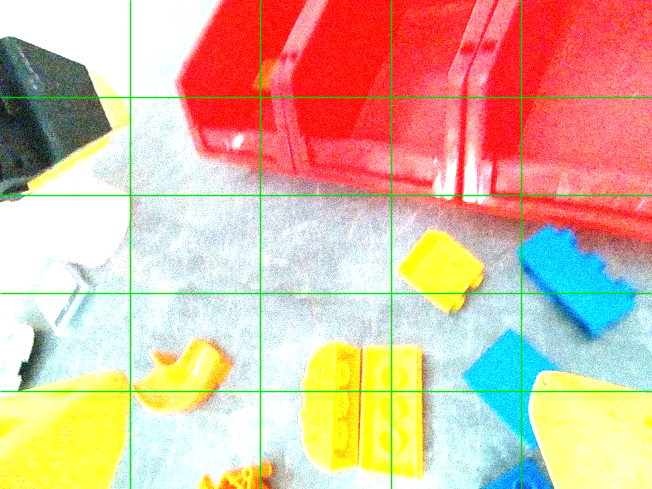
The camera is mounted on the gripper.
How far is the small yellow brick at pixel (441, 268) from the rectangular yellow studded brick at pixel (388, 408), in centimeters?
8.0 cm
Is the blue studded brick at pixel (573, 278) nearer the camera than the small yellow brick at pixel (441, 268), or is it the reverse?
the blue studded brick
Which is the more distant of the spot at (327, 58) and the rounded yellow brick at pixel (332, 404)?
the spot at (327, 58)
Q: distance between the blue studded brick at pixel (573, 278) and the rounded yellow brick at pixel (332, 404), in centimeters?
13.1 cm
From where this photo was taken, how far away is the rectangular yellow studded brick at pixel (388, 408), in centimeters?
21.3 cm
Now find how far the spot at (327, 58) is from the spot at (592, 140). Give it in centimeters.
16.8 cm
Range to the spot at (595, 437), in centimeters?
7.2 cm
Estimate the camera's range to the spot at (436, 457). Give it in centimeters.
20.3 cm
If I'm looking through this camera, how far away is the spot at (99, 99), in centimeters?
21.4 cm
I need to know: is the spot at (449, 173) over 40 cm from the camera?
nope
